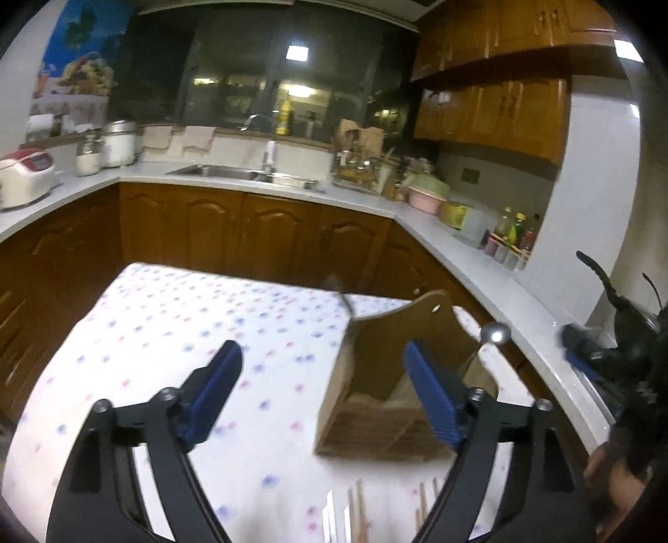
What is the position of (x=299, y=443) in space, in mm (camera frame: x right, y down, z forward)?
(-24, 180, 231)

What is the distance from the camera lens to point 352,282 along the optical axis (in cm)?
134.3

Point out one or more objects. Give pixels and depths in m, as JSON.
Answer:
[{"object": "spoon", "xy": [494, 334], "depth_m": 0.210}, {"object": "sink", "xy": [246, 173], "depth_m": 1.378}, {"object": "wooden utensil holder", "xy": [375, 422], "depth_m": 0.184}, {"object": "fork", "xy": [344, 299], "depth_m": 0.508}, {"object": "dotted tablecloth", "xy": [188, 334], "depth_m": 0.328}]

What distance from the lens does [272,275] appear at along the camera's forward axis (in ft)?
4.197

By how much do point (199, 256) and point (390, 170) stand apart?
1.234m

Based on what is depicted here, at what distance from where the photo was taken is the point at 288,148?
4.768 feet

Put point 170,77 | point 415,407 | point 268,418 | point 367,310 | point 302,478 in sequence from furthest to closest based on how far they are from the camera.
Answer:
point 170,77 > point 367,310 > point 268,418 > point 302,478 > point 415,407

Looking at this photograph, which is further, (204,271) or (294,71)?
(294,71)

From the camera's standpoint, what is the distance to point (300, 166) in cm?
150.8

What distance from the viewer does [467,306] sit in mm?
630

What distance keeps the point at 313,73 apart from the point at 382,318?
184.5 cm

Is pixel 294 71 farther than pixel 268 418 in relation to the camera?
Yes

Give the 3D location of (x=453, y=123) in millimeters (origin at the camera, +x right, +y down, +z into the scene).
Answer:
(723, -828, 1101)

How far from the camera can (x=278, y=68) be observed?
4.393 feet

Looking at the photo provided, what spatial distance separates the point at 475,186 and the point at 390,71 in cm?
105.1

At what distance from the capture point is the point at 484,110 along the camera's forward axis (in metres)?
0.846

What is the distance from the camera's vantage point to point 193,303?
39.0cm

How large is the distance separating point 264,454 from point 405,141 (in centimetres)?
196.8
